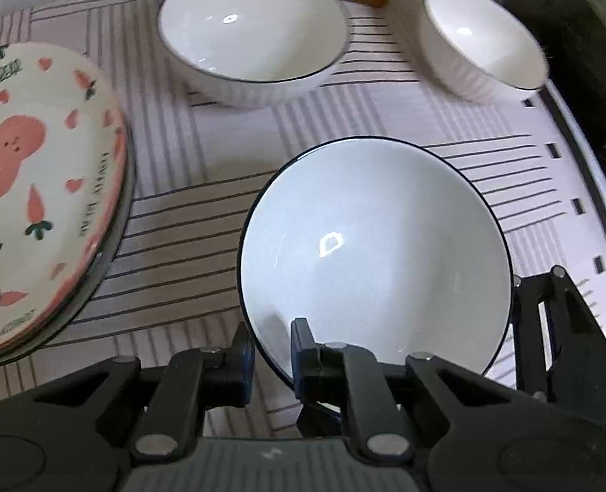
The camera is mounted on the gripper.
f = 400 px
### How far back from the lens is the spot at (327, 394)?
3.8 inches

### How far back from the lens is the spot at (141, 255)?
8.3 inches

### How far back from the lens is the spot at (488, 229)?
6.7 inches

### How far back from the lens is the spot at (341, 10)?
8.8 inches

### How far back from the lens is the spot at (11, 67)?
7.6 inches

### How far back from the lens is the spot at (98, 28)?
10.1 inches

